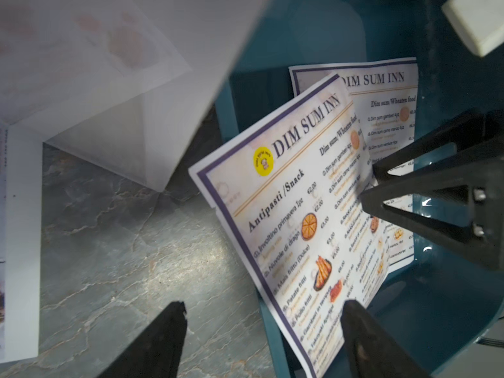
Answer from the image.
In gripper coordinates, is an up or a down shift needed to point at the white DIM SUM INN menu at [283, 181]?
up
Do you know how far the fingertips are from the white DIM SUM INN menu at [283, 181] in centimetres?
6.3 cm
